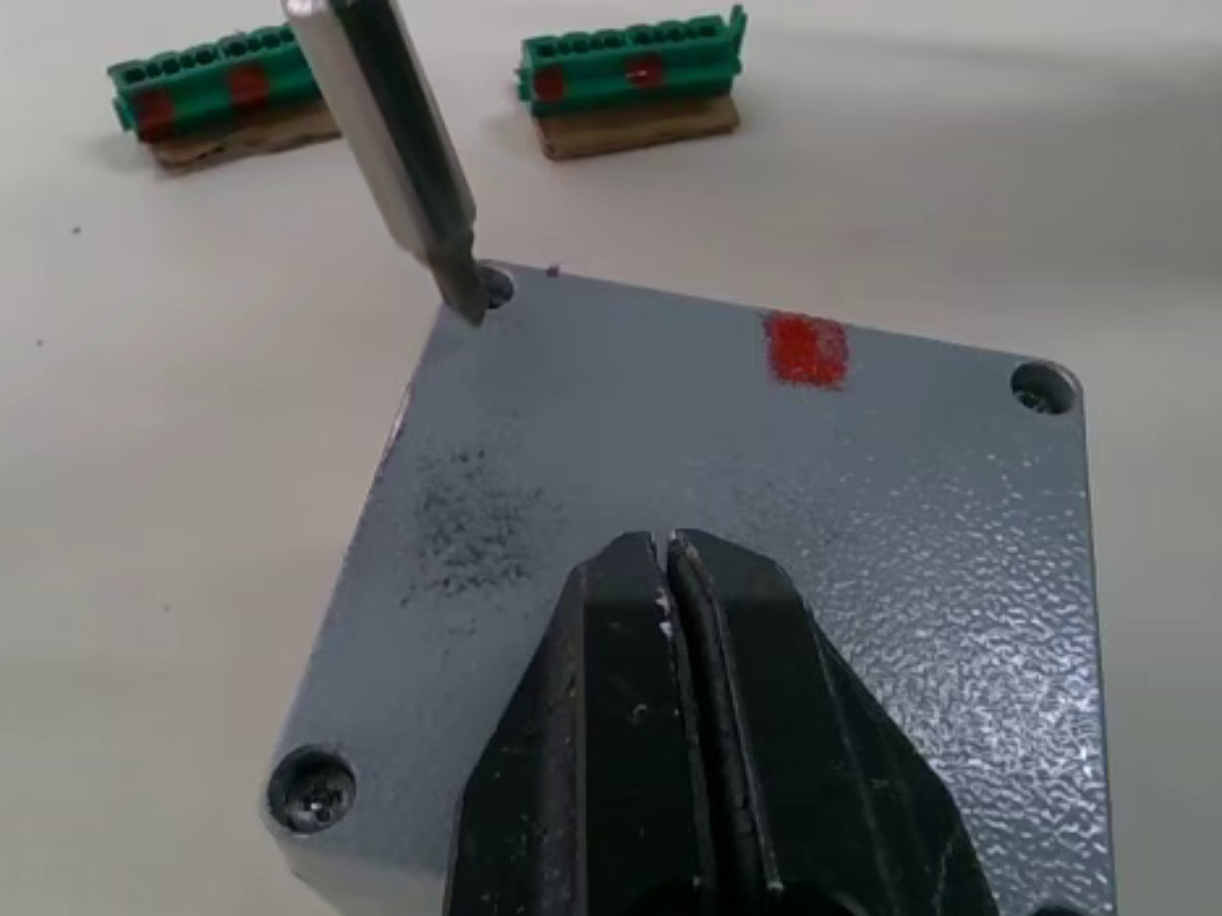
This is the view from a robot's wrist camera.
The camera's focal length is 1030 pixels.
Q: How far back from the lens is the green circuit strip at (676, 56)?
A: Approx. 8.0 inches
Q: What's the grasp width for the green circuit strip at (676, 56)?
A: Approx. 0.6 inches
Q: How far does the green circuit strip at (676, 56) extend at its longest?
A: Approx. 1.8 inches
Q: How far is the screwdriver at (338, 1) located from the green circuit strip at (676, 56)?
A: Approx. 5.4 inches
